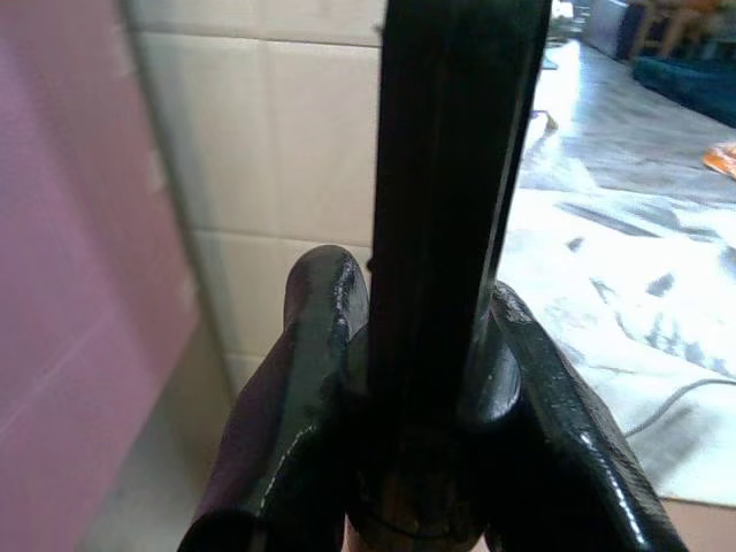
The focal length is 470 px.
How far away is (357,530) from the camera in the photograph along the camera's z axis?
0.232 feet

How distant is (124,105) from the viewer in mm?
380

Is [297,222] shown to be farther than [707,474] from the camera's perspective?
No

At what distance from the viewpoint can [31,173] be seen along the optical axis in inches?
11.33

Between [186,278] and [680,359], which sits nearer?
[186,278]

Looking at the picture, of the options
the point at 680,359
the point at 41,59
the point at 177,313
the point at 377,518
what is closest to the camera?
the point at 377,518

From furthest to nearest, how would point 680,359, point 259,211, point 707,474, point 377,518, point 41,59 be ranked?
point 680,359
point 707,474
point 259,211
point 41,59
point 377,518

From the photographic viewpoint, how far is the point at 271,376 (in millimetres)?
62

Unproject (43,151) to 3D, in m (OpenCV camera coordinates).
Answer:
(-0.209, -0.079, 0.296)

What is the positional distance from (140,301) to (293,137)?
236mm

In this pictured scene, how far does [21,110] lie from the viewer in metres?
0.28

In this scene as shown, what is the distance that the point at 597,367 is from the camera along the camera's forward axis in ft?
3.64

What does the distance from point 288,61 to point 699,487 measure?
40.42 inches

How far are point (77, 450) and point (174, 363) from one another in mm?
150

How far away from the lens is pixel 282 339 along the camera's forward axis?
70mm

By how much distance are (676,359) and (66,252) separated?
1.27m

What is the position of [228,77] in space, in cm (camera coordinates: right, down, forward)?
(-15.0, -20.6, 48.7)

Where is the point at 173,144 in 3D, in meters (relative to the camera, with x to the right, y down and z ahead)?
(-0.232, -0.152, 0.545)

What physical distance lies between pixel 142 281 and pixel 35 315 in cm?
12.4

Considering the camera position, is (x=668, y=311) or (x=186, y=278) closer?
(x=186, y=278)

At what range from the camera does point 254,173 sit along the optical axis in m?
0.56

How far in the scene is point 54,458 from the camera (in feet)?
1.03

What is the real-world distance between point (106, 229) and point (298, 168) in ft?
0.77
